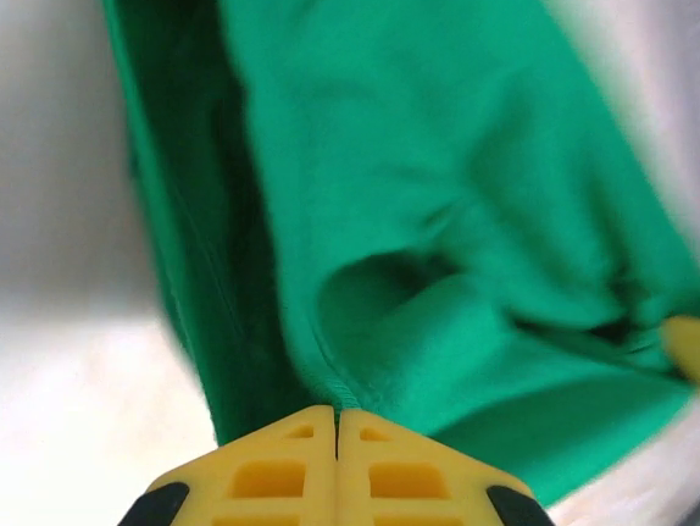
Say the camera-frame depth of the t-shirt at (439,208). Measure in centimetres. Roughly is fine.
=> I'd estimate 25 centimetres.
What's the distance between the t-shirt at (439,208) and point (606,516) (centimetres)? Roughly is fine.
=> It's about 29 centimetres.
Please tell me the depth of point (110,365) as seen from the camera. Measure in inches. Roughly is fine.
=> Close to 7 inches.
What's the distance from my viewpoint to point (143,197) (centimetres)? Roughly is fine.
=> I'd say 18 centimetres.
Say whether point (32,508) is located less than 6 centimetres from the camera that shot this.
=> No.
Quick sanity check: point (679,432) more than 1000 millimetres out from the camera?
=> No.
